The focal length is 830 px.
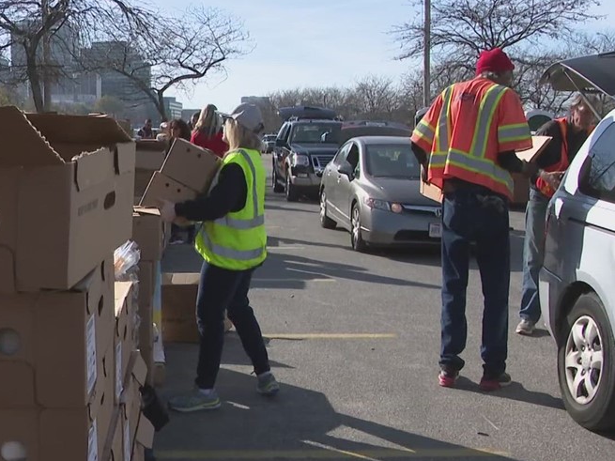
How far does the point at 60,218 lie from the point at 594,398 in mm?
3696

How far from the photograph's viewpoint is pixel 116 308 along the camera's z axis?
8.69 ft

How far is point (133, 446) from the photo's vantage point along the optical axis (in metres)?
2.87

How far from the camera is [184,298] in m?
6.33

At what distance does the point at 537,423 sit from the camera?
16.0 ft

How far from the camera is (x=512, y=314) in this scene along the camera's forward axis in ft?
26.0

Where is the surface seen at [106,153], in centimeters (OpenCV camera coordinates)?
(-51, -20, 207)

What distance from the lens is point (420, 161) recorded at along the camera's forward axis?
5.75 m

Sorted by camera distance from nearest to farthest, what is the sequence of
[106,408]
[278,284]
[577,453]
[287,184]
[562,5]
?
1. [106,408]
2. [577,453]
3. [278,284]
4. [287,184]
5. [562,5]

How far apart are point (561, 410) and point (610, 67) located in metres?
3.04

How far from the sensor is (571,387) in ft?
16.1

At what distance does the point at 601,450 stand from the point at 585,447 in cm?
8

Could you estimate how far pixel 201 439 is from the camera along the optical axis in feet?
14.7

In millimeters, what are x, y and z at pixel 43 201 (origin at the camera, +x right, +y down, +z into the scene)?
(-551, -61, 1693)

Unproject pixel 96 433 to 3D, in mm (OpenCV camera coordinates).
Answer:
(-521, 501, 1998)

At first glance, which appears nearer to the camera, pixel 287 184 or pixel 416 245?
pixel 416 245

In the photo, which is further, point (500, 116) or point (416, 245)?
point (416, 245)

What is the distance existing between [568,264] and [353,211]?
22.9 ft

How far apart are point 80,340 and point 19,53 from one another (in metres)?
17.4

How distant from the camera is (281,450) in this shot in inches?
172

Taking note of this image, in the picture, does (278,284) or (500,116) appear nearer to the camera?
(500,116)

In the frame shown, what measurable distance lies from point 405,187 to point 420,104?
30026mm

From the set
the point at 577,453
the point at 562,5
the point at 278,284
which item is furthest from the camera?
the point at 562,5
